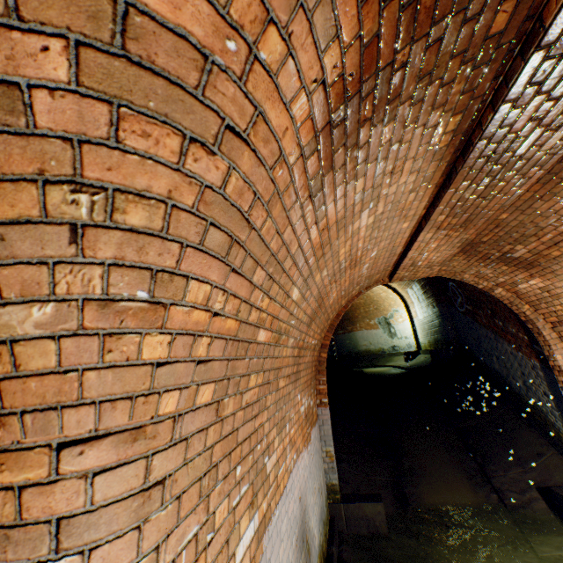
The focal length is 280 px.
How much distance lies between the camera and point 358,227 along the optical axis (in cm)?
260

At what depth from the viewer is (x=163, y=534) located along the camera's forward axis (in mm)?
897

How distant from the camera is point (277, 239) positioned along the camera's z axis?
140 centimetres

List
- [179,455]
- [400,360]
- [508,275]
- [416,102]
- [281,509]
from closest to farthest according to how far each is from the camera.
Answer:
[179,455] → [416,102] → [281,509] → [508,275] → [400,360]

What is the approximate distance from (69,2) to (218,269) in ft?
2.34

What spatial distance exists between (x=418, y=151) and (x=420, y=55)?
84 cm

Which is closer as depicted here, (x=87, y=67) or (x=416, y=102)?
(x=87, y=67)

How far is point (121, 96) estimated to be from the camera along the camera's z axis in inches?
25.3

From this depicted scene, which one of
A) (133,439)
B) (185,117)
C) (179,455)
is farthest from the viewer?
(179,455)

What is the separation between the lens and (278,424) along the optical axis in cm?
245

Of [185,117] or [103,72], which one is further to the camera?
[185,117]

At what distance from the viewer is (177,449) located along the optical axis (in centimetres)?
97

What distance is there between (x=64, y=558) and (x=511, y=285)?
643cm

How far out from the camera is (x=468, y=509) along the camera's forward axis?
5.26m

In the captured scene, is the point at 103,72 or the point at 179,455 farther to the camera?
the point at 179,455

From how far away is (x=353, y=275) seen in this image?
418 cm

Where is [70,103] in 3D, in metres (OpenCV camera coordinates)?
(-0.46, -0.39, 0.61)

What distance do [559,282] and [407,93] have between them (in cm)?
458

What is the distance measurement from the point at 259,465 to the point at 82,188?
6.34 feet

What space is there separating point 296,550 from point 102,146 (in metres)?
3.43

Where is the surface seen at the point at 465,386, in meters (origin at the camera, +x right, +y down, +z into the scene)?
(5.38, 3.07, 8.22)

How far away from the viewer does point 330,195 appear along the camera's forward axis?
1.68m

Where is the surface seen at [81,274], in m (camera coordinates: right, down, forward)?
(-0.50, -0.02, 0.71)
